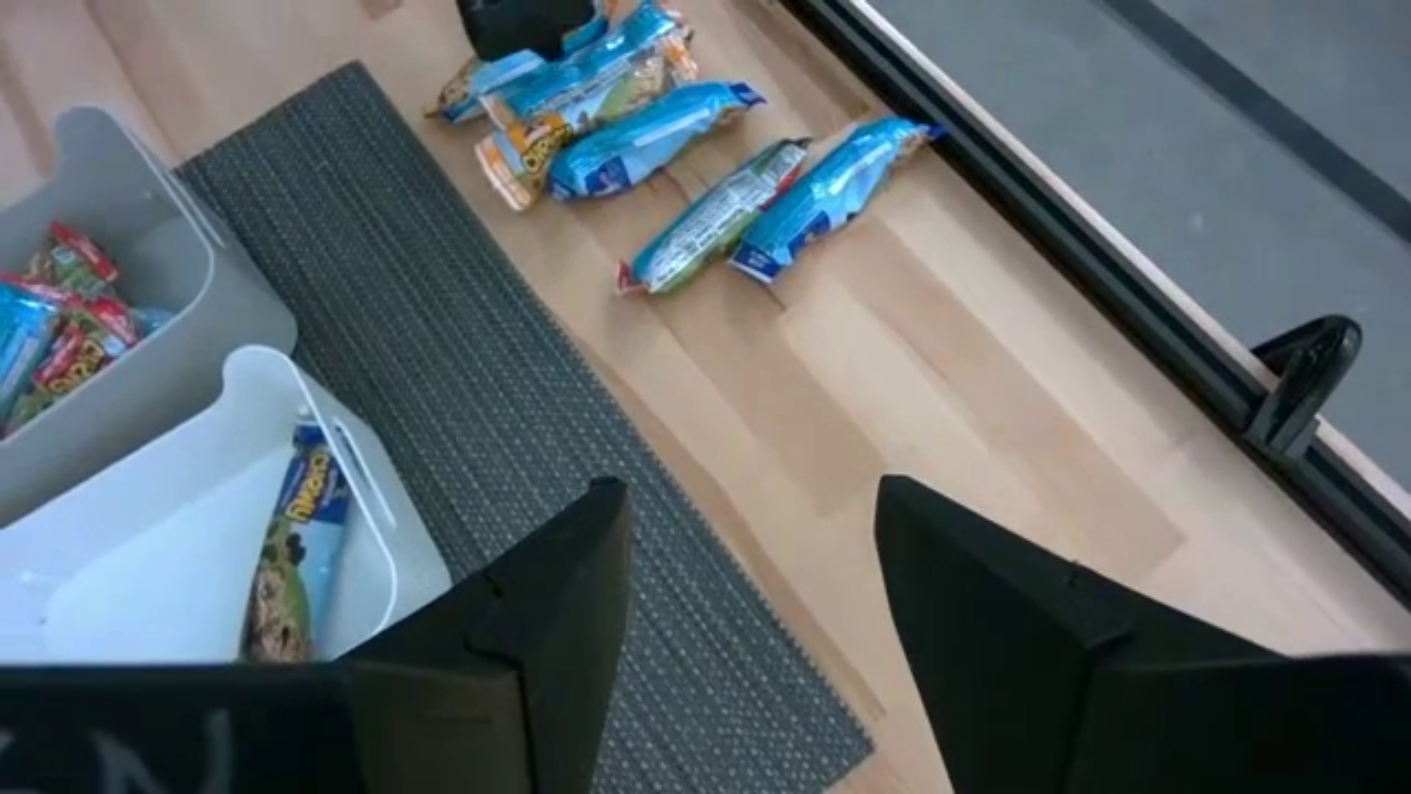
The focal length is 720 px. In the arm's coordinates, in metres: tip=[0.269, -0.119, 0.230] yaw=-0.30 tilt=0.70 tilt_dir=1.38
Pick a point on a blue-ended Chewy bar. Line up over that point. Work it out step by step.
Blue-ended Chewy bar: at (830, 195)
Where the gripper would land: (770, 603)
Offset right in the picture ≈ 0.036 m
Offset up in the picture ≈ 0.202 m
Picture right, in the arm's axes = (cos(yaw), sin(yaw)) = (cos(-0.30), sin(-0.30)) = (0.955, -0.296)
Picture up, in the arm's axes = (-sin(yaw), cos(yaw)) = (0.296, 0.955)
Move = offset right × picture right + offset up × picture up = 0.036 × (0.955, -0.296) + 0.202 × (0.296, 0.955) = (0.094, 0.182) m
Target = tip + move = (0.269, -0.119) + (0.094, 0.182) = (0.363, 0.063) m
Distance to move = √(0.094² + 0.182²) = 0.205 m
Lined up before moving (within 0.02 m)? 0.205 ≥ 0.02, so no
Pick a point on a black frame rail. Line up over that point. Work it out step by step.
Black frame rail: at (1266, 417)
Where the gripper would land: (770, 603)
Offset right in the picture ≈ 0.229 m
Offset up in the picture ≈ 0.080 m
Picture right, in the arm's axes = (cos(yaw), sin(yaw)) = (cos(-0.30), sin(-0.30)) = (0.955, -0.296)
Picture up, in the arm's axes = (-sin(yaw), cos(yaw)) = (0.296, 0.955)
Move = offset right × picture right + offset up × picture up = 0.229 × (0.955, -0.296) + 0.080 × (0.296, 0.955) = (0.242, 0.009) m
Target = tip + move = (0.269, -0.119) + (0.242, 0.009) = (0.511, -0.110) m
Distance to move = √(0.242² + 0.009²) = 0.242 m
Lined up before moving (within 0.02 m)? 0.242 ≥ 0.02, so no
